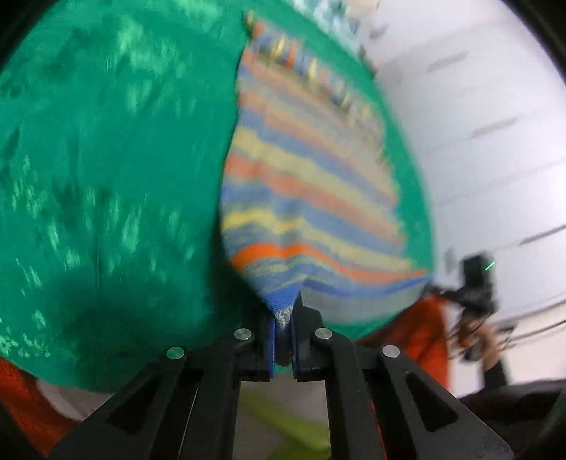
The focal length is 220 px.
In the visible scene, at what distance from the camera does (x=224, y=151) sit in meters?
0.164

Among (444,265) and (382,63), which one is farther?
(382,63)

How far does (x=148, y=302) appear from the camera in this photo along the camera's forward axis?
11.1cm

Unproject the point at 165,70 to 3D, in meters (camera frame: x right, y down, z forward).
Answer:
(-0.100, -0.144, 0.130)

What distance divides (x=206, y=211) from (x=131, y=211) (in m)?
0.053

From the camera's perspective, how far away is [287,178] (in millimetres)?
205

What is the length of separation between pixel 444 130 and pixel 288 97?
5.370 feet

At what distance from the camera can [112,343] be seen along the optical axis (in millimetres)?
90

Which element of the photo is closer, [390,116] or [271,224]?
[271,224]

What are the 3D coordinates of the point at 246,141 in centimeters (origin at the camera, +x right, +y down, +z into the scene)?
(-3.0, -8.4, 18.2)

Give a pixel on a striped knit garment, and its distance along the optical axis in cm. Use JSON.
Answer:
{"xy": [304, 170], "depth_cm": 22.7}

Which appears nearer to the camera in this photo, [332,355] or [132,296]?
[332,355]

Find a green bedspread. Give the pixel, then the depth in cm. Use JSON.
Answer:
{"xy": [106, 159], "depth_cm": 9.8}

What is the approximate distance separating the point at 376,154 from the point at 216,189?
14.40 inches

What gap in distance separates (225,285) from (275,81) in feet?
0.827

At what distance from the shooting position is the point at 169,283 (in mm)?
123

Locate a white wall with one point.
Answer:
(478,106)

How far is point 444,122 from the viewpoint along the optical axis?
45.11 inches

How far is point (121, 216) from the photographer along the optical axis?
103mm

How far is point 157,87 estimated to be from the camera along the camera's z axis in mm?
125
